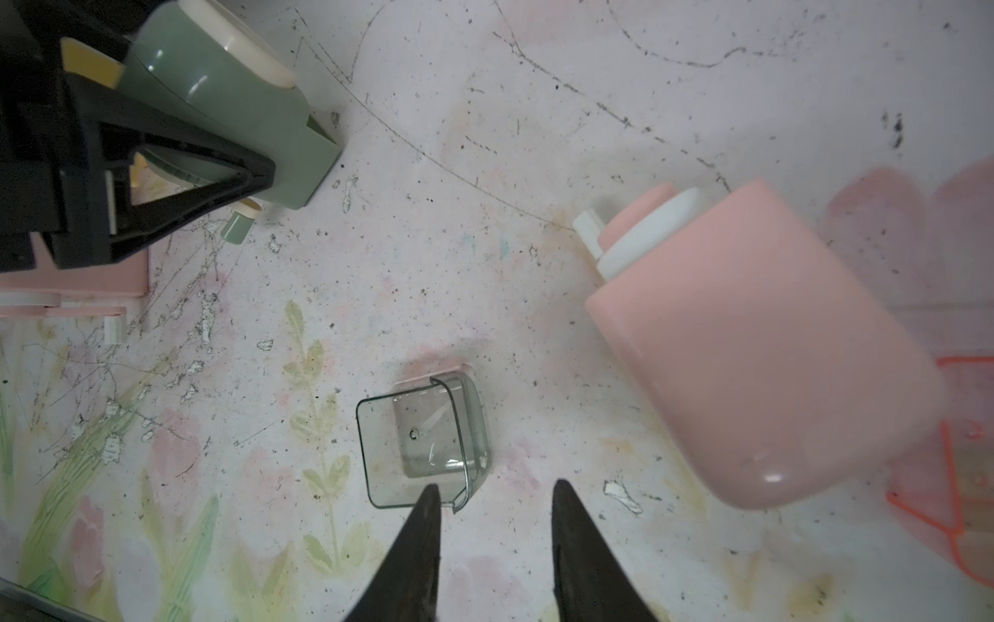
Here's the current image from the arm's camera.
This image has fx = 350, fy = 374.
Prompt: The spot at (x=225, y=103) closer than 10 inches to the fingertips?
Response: Yes

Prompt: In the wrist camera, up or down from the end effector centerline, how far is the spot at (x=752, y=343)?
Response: 1.7 inches up

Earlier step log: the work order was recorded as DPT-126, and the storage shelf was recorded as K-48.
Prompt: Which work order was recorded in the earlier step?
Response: The recorded work order was DPT-126.

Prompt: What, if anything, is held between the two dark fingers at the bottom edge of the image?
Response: Nothing is held between the two fingers at the bottom edge.

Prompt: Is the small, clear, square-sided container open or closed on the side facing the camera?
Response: Open

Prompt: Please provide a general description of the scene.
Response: A pale, worn surface with a faded floral pattern and dark cracks is viewed from above. A pink object with rounded edges lies on the right, near a partly visible red-orange translucent item, and a small clear container sits near the centre. Dark gripper parts appear at the left and bottom edges, with a grey-green object and part of another pink object at the left.

